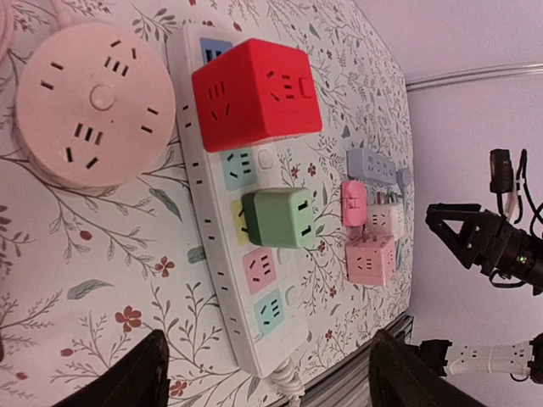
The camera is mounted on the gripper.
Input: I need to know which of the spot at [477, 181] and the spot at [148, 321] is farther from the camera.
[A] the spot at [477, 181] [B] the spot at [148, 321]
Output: A
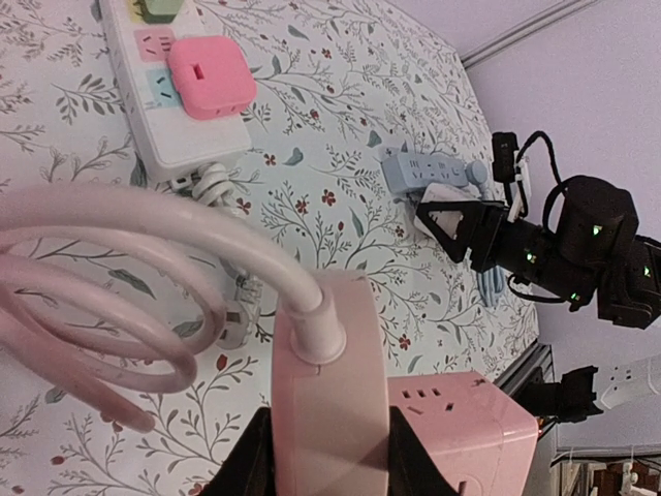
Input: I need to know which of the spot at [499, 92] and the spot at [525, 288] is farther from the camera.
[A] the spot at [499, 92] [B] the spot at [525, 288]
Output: A
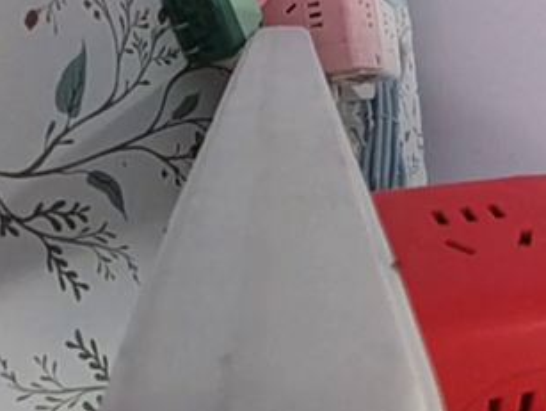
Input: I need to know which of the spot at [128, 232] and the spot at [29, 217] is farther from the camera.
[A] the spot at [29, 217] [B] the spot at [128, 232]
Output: B
